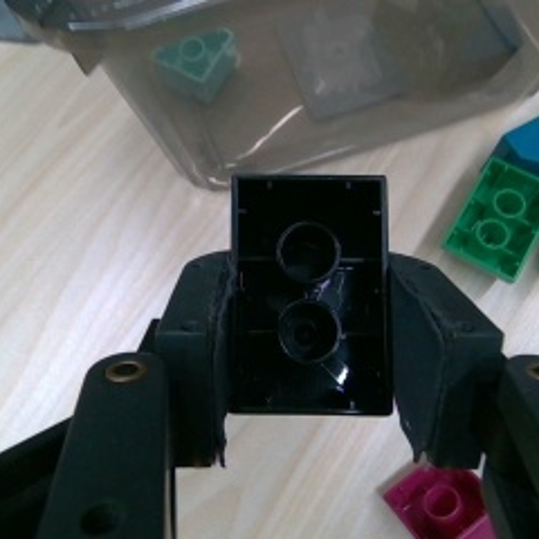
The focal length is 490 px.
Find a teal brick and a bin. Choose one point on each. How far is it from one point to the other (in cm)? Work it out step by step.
Teal brick: at (196, 61), depth ≈ 14.8 cm
Bin: at (329, 102), depth ≈ 19.2 cm
Offset across the image ≈ 4.7 cm
Depth offset = 19.2 - 14.8 = 4.4 cm
Total distance = √(offset across the image² + depth offset²) = √(4.7² + 4.4²) = 6.4 cm
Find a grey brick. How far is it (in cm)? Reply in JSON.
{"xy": [340, 70], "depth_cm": 17.4}
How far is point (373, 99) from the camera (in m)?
0.20
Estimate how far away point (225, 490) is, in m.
0.20
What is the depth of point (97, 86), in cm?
27.4
